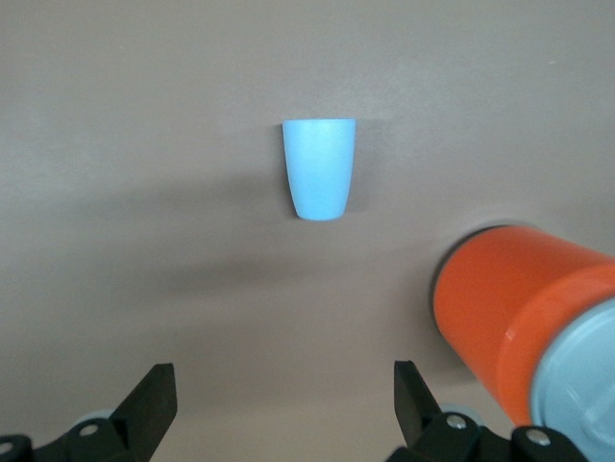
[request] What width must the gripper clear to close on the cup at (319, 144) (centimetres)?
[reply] 6.8cm
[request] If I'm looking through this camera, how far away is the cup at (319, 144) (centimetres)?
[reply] 36.4cm
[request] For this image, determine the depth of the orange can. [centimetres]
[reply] 34.2cm
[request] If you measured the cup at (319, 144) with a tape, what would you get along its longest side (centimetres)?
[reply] 10.6cm
